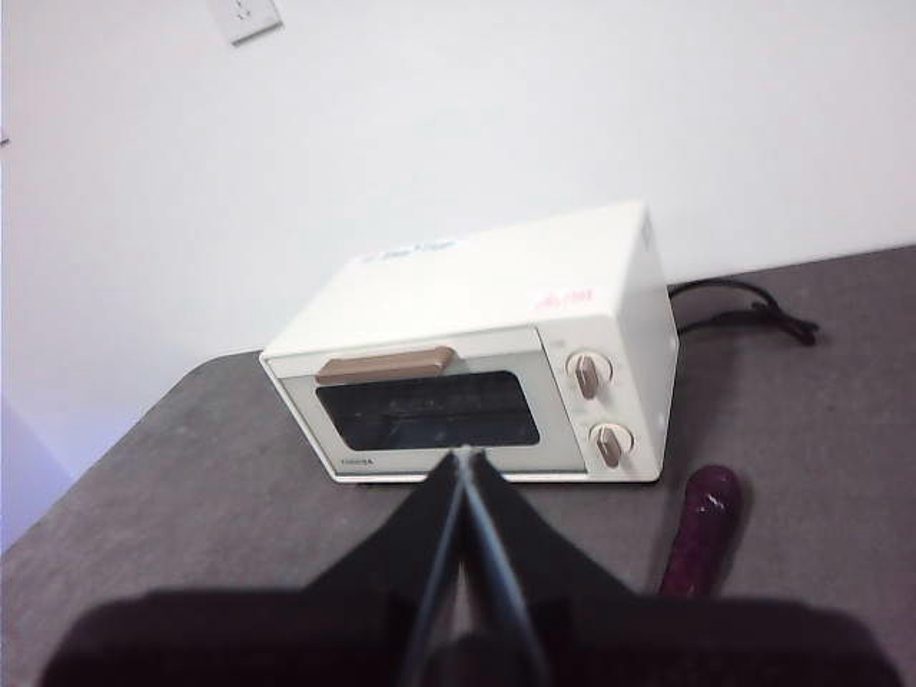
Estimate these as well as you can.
To increase the distance from the eggplant seen at (x=703, y=537), which vertical direction in the image should the gripper take? up
Picture the camera frozen in place: which way must the eggplant seen at (x=703, y=537) move to reach the horizontal centre of the image? left
With fingertips that can travel 1000 millimetres in a straight line, would the gripper manage to reach the oven seen at (x=473, y=374)? yes
Would the fingertips undershoot the level of the eggplant seen at (x=703, y=537) were the gripper moved 100 millimetres forward along its axis? yes
